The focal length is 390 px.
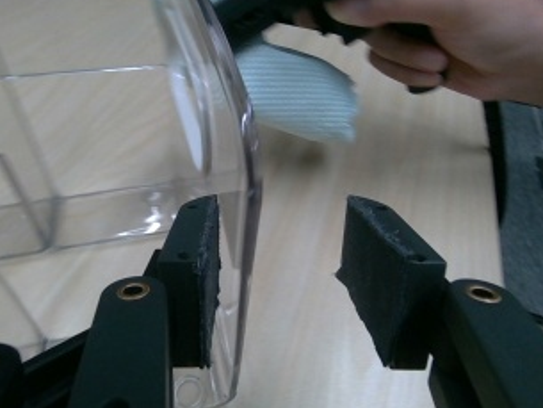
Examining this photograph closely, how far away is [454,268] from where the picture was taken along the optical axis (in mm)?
231

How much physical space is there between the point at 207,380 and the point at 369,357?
78 mm

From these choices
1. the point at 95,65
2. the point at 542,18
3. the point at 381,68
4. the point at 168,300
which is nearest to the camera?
the point at 168,300

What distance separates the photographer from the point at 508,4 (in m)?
0.188

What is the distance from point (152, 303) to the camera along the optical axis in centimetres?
6.5

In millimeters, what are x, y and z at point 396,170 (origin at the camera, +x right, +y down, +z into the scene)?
(90, -25, 285)

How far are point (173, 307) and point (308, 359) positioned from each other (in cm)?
13.1

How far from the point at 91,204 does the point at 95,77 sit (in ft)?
0.518

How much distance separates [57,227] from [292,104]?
0.156 metres

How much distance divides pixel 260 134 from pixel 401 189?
0.111m

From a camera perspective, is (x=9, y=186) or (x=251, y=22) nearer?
(x=251, y=22)

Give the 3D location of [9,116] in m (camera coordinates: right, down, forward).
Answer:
(-0.207, -0.069, 0.293)

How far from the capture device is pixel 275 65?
20.0 cm

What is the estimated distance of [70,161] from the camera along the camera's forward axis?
0.263 m

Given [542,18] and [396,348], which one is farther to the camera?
[542,18]

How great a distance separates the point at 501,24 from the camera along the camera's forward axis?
0.630ft

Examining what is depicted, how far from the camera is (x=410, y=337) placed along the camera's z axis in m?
0.077

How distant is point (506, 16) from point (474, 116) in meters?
0.163

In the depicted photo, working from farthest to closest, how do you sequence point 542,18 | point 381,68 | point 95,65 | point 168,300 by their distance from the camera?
point 95,65 → point 381,68 → point 542,18 → point 168,300

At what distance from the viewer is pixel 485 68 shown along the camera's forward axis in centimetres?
21.7

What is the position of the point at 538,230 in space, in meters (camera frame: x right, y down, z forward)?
(0.827, 0.083, 1.240)

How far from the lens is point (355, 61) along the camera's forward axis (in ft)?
1.284

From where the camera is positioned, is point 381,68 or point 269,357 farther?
point 381,68
